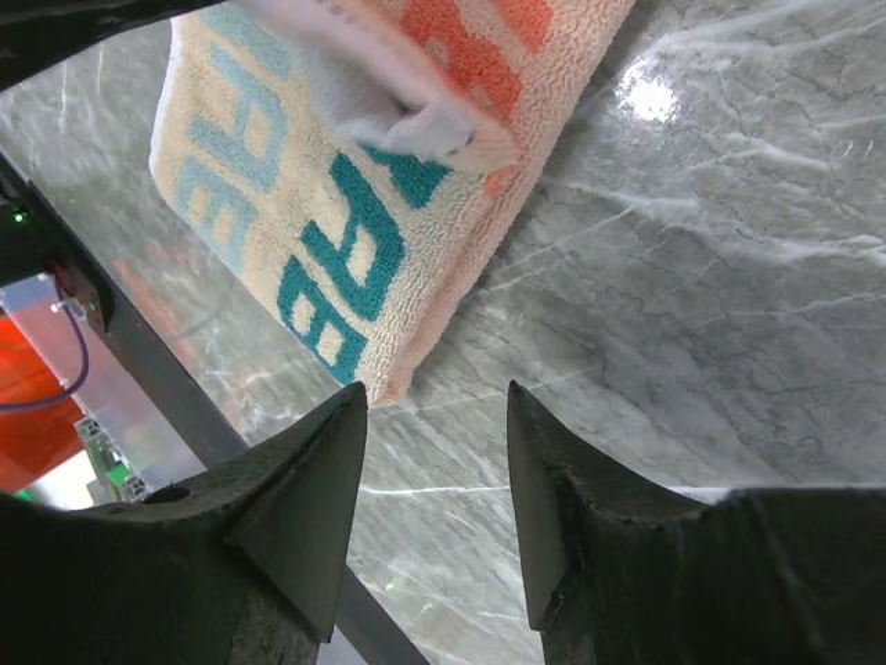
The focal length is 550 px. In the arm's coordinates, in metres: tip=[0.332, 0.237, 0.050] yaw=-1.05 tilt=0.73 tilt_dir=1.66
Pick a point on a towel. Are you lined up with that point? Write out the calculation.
Towel: at (362, 241)
Going straight down, the gripper lands at: (509, 338)
Error right in the picture ≈ -0.036 m
Error up in the picture ≈ 0.032 m
Picture right, in the arm's axes = (cos(yaw), sin(yaw)) = (cos(-1.05), sin(-1.05)) = (0.498, -0.867)
Picture up, in the arm's axes = (-sin(yaw), cos(yaw)) = (0.867, 0.498)
Move = error right × picture right + error up × picture up = -0.036 × (0.498, -0.867) + 0.032 × (0.867, 0.498) = (0.010, 0.047) m
Target = tip + move = (0.332, 0.237) + (0.010, 0.047) = (0.342, 0.284) m
Distance to move = √(0.010² + 0.047²) = 0.048 m
Lined up (within 0.02 m)? 0.048 ≥ 0.02, so no
